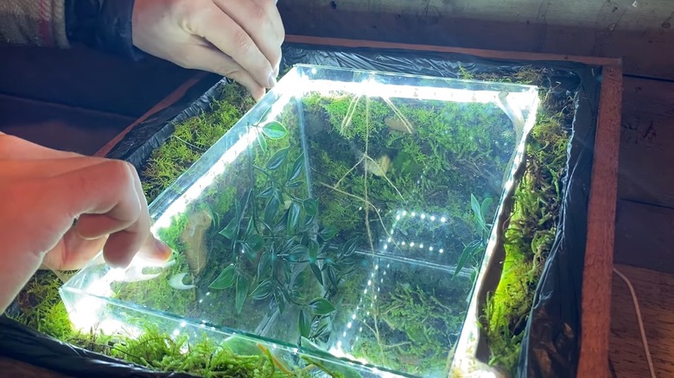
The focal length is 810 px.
Q1. Let me know the depth of the small leafy plant at x=282, y=243.
[A] 92.4 centimetres
[B] 58.8 centimetres
[C] 145.0 centimetres
A1. [A]

